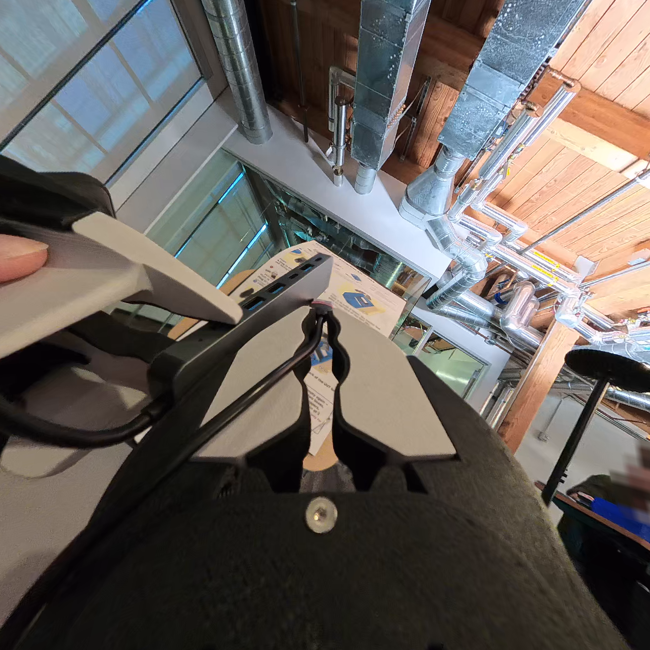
I need the actual distance from the surface at x=161, y=315 to the surface at x=395, y=218, not the on-screen one. Give it in m. Answer in a sentence.
It comes to 3.76 metres.
Say whether the surface at x=481, y=247 is located less than 1.6 metres from the camera that shot this. Reply YES or NO.
NO
How much further from the camera does the surface at x=211, y=229 appear to be than the surface at x=189, y=141? Give it in m. Tell me briefly.
Just about 1.45 metres.
does the surface at x=395, y=218 exceed 2.2 metres in distance from the camera
Reply YES or NO.
YES
The surface at x=354, y=240 is how far from the camera? Give it in m. Tell me briefly.
About 3.86 metres.
How far back from the lens is the surface at x=495, y=0? Give it in m. Tell me briefly.
About 1.71 metres from the camera.
I'd like the distance from the camera to the surface at x=161, y=315. Give it in m. Tell me briefly.
About 4.34 metres.
